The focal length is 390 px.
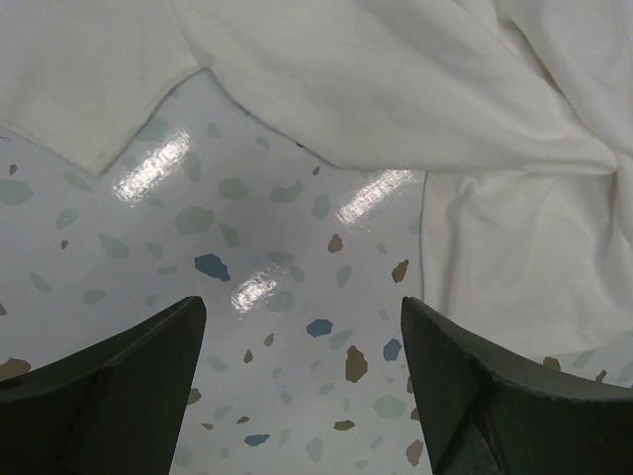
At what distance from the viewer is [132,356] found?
90 millimetres

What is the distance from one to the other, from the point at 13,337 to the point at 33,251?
0.166 feet

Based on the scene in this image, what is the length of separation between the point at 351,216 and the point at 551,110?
118mm

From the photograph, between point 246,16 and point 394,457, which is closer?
point 246,16

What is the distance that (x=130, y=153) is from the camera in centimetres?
19.2

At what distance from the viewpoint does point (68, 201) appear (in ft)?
0.631

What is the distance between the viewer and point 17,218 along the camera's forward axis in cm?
19.0

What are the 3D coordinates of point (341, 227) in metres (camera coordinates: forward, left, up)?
(0.221, -0.011, 0.008)

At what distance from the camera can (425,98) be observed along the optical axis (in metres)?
0.208

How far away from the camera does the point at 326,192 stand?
21.4 centimetres

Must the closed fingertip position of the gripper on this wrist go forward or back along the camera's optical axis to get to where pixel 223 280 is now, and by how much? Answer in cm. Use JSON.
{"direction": "forward", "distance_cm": 6.9}

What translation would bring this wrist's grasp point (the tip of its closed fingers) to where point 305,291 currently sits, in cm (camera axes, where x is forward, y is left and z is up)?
(7.9, 0.2, -0.5)

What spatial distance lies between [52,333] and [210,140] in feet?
0.447

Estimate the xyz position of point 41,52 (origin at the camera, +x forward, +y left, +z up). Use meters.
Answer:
(0.175, 0.129, 0.086)

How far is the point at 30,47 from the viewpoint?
174mm

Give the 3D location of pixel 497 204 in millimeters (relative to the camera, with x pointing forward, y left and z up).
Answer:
(234, -107, 22)

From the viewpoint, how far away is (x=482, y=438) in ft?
0.253

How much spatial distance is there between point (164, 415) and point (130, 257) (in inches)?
4.70

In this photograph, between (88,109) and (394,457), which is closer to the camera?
(88,109)

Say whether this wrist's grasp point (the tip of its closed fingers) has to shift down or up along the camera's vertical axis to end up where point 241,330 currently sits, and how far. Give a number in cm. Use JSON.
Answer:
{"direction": "down", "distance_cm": 2.8}

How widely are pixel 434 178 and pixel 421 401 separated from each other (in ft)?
0.456

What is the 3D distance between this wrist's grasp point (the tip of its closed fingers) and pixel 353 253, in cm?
8.4

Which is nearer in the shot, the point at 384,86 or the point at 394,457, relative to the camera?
the point at 384,86

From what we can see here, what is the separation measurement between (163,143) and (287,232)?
78 mm

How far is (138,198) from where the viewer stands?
7.79 inches
